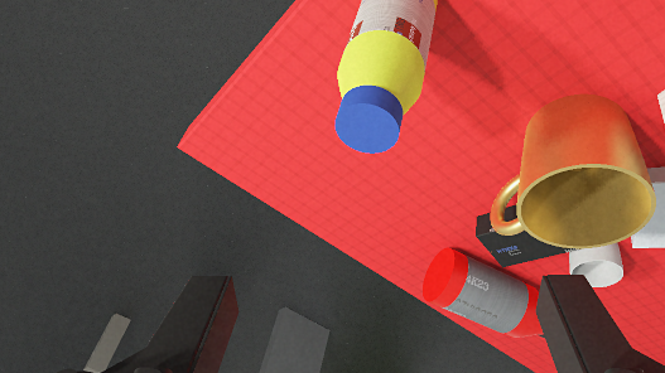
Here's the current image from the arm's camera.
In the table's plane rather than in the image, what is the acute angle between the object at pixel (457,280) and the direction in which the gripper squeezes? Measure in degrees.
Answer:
29
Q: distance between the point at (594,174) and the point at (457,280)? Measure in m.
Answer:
0.148
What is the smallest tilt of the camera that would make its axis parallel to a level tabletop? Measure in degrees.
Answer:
40
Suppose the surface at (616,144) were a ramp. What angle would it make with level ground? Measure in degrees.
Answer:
85
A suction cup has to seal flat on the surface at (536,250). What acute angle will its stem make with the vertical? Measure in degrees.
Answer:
0
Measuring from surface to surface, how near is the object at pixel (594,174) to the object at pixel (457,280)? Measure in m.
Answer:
0.084
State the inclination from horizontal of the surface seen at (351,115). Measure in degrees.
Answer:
0
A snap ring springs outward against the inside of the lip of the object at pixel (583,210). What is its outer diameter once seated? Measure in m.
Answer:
0.075
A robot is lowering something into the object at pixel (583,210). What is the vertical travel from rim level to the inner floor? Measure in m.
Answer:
0.065
